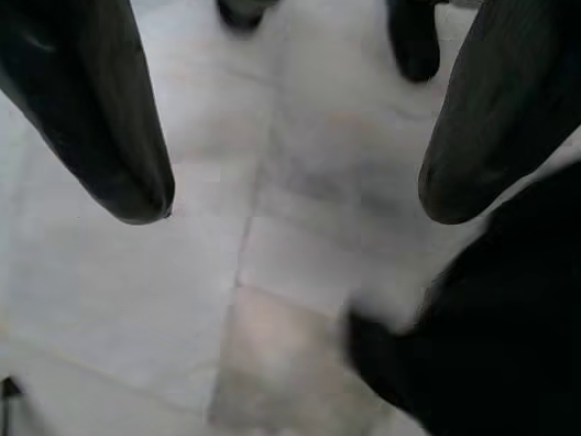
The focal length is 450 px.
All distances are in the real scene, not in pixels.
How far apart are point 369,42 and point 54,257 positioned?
1.757ft

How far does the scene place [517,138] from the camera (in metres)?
0.068

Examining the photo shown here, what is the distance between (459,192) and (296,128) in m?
0.559

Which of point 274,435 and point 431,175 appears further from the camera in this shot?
point 274,435

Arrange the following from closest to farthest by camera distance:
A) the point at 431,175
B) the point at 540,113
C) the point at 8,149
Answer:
the point at 540,113 < the point at 431,175 < the point at 8,149

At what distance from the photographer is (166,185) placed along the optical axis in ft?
0.317

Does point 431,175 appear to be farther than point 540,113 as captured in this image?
Yes

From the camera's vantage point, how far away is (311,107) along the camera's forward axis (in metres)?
0.634

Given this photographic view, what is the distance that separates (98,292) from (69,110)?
62.1 cm

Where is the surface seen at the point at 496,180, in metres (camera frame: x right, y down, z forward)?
(0.036, -0.007, 0.078)

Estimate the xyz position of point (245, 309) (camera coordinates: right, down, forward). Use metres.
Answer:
(-0.064, 0.132, 0.636)

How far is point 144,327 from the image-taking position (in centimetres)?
62.6

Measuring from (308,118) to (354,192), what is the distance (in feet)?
0.406

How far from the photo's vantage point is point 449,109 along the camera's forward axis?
8.7cm

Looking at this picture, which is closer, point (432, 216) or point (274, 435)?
point (432, 216)

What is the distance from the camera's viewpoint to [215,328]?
63.4 cm

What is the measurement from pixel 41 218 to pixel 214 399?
351 mm

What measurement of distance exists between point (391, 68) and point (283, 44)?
0.158 metres

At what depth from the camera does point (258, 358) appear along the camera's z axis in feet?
2.097

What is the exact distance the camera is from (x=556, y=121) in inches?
2.50

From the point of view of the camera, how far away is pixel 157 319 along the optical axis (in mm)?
628

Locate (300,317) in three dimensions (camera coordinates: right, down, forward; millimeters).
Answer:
(15, 144, 641)

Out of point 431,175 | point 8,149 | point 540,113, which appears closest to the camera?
point 540,113
